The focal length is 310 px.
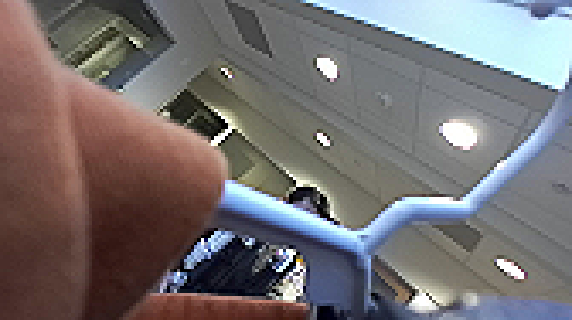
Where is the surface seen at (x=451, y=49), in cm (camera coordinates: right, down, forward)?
(92.6, -65.2, 166.3)

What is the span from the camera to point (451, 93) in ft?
6.07

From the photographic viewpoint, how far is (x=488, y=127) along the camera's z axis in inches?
71.46

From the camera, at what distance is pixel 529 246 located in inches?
81.53

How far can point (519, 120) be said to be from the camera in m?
1.63

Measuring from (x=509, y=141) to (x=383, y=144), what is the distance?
1.06 metres

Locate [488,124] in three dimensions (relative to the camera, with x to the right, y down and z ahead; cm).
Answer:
(122.4, -26.2, 180.0)

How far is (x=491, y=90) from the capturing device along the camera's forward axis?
1636 mm

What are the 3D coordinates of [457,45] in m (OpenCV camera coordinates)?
(0.960, -0.668, 1.657)

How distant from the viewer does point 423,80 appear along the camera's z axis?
193.3 cm

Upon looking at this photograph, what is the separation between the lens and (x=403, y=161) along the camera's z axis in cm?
262.3

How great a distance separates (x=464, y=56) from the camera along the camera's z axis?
1.62m

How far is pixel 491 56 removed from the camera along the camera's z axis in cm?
156.6
